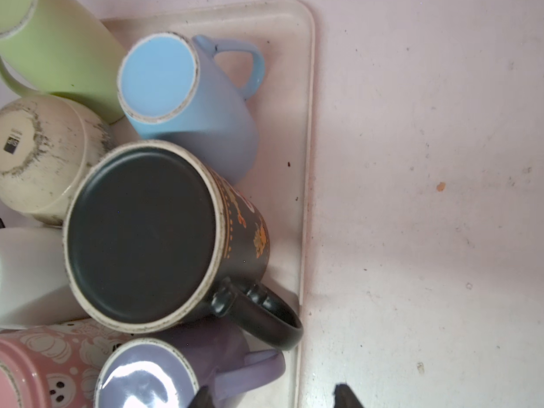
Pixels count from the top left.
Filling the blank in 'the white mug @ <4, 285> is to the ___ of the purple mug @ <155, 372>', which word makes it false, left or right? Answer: Right.
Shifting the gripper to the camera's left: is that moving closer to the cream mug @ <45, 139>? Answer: Yes.
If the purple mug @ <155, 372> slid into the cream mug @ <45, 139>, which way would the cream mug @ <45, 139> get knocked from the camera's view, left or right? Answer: Left.
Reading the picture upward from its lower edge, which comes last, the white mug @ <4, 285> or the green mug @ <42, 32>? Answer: The green mug.
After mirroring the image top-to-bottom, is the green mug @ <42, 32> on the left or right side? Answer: Left.
